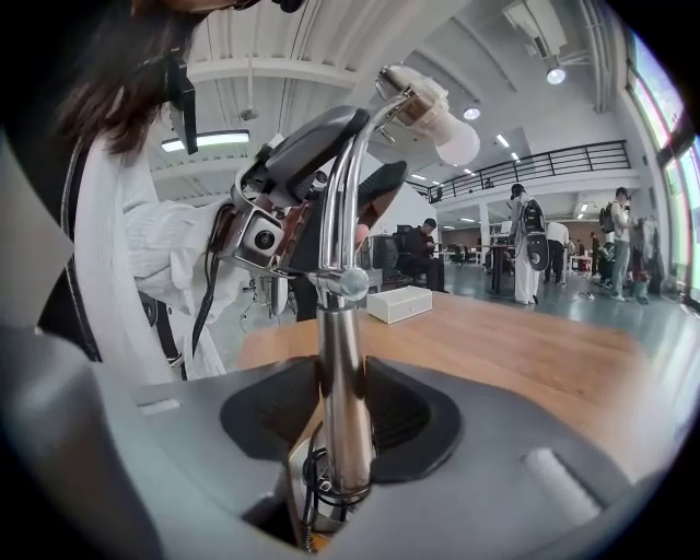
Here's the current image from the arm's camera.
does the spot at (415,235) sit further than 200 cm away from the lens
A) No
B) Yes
B)

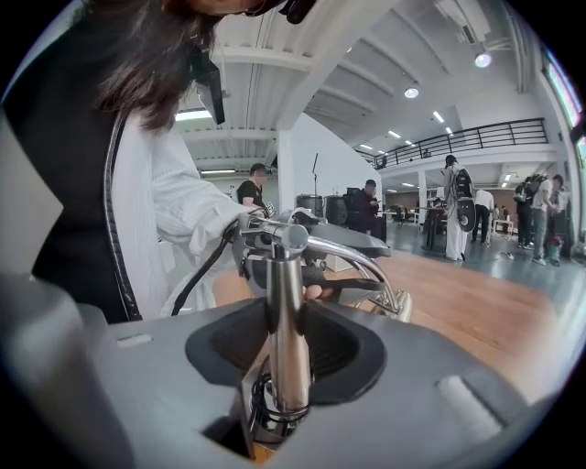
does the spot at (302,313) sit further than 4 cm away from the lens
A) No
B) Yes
B)

